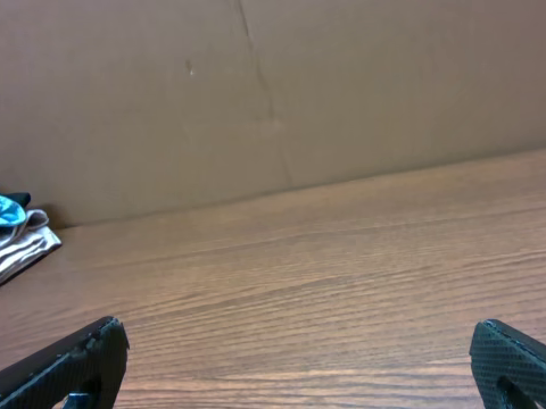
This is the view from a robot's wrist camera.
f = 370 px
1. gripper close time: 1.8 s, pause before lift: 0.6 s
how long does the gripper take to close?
the gripper takes 1.8 s to close.
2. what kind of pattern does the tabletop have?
it has a wood grain pattern with wavy, streaky lines.
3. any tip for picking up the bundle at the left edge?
it looks like soft folded fabric, so pinch it gently by a fold and lift slowly.
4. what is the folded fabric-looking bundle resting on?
on the wooden surface
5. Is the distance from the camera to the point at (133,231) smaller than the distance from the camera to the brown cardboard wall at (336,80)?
nope
